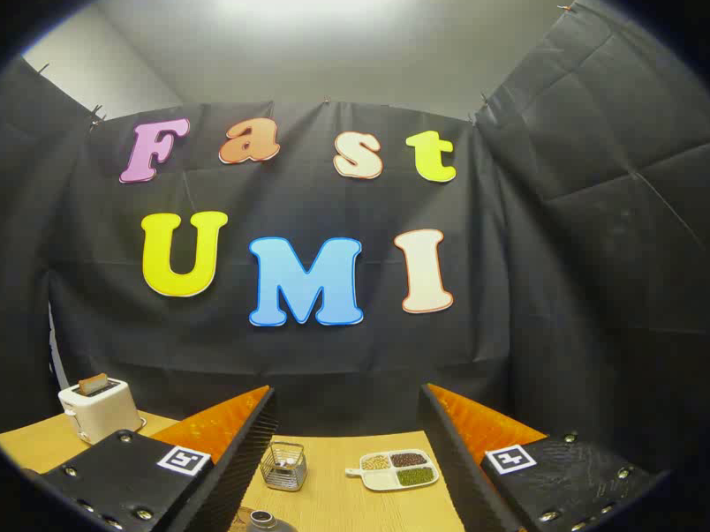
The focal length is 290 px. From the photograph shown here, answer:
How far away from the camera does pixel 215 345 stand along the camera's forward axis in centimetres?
73.8

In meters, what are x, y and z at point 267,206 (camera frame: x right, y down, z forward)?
(-0.274, -0.217, 0.861)

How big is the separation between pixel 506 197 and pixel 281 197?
2.478ft

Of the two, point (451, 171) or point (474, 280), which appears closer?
point (474, 280)

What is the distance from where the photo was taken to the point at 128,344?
2.244 ft

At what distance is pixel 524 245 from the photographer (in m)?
0.78

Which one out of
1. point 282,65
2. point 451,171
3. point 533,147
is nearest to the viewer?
point 533,147

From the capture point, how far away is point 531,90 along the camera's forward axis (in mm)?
653

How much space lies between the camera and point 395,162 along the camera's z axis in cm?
96.8

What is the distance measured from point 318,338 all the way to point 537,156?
915 millimetres

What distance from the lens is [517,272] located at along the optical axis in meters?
0.80

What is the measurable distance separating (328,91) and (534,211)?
1313 mm

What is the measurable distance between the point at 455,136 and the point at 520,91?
38.2cm

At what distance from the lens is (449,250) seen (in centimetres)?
89.2

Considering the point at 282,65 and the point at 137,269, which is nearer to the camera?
the point at 137,269

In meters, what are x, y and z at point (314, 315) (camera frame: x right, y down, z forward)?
(-0.114, 0.161, 0.805)

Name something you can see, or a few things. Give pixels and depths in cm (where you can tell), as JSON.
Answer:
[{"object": "toaster", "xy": [98, 409]}, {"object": "sectioned tray", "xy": [397, 469], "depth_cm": 46.3}, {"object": "wire basket", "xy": [284, 466]}, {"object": "table", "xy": [363, 529]}]

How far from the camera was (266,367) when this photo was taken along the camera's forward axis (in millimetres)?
747
